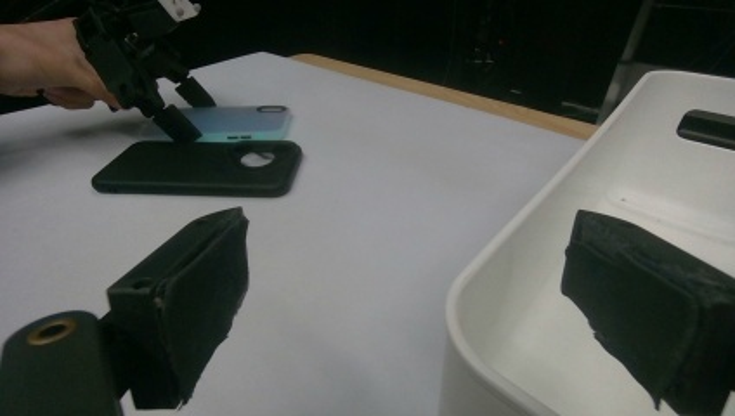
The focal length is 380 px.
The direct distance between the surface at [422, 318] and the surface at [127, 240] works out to 206mm.
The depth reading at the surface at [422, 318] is 204mm.
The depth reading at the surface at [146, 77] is 337mm.
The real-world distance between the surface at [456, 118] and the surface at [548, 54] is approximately 1498mm.
